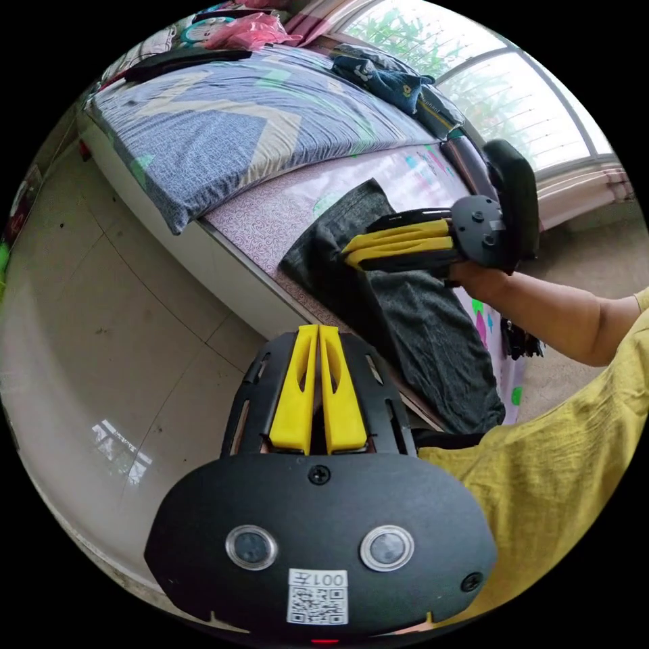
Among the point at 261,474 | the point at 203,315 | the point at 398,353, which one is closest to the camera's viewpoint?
the point at 261,474

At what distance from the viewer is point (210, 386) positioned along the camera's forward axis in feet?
2.941

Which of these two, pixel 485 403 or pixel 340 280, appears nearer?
pixel 340 280

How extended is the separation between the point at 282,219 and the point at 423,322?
36.5 cm

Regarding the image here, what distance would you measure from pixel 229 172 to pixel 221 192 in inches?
1.18

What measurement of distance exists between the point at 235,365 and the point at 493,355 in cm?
137.8

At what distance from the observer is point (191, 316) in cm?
87.3

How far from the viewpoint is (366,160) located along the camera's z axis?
0.432 metres

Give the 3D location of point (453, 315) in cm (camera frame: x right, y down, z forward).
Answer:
(37.3, -4.6, 49.0)

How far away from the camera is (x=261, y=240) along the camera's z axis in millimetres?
267

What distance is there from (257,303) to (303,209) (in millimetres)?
216

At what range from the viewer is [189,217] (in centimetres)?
18.2

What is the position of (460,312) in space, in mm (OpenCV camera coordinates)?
(427, -59, 520)

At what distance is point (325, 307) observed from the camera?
31.0 cm

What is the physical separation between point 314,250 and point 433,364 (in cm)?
37.7

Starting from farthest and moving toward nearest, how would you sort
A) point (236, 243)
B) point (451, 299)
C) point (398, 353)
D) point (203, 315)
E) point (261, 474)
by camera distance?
point (203, 315) → point (451, 299) → point (398, 353) → point (236, 243) → point (261, 474)

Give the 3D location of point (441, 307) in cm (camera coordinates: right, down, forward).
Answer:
(31.1, -6.2, 46.0)

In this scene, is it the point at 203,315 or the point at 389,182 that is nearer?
the point at 389,182

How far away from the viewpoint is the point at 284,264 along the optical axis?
0.897ft

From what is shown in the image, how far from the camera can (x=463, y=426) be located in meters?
0.524

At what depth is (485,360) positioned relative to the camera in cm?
61.3

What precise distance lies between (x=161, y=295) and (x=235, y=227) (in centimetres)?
93.7
